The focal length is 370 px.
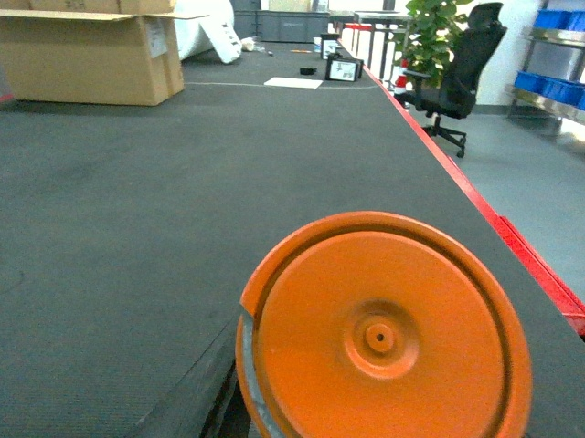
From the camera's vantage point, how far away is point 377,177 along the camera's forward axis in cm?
74.7

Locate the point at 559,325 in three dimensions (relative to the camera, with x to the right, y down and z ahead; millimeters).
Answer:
(294, 111, 414)

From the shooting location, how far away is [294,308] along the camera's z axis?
68 mm

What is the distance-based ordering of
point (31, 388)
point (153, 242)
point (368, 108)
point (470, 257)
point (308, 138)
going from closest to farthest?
point (470, 257)
point (31, 388)
point (153, 242)
point (308, 138)
point (368, 108)

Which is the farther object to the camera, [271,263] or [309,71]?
[309,71]

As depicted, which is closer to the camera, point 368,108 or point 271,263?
point 271,263

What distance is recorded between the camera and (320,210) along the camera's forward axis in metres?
0.618

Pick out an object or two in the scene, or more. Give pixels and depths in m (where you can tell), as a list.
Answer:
- orange cap (384,338): 0.067 m
- office chair (462,68)
- containers (556,88)

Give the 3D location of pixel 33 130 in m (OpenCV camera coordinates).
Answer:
(-0.680, -0.249, 0.932)

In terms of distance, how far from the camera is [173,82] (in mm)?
1214

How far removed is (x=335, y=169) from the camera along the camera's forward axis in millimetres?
771

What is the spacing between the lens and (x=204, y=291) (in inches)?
17.29

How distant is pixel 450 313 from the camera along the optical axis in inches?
2.63

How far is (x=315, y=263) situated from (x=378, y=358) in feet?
0.069

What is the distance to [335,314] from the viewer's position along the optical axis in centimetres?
6.8

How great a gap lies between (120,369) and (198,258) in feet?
0.577

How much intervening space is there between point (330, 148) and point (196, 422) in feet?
2.799

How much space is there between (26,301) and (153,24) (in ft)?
3.059
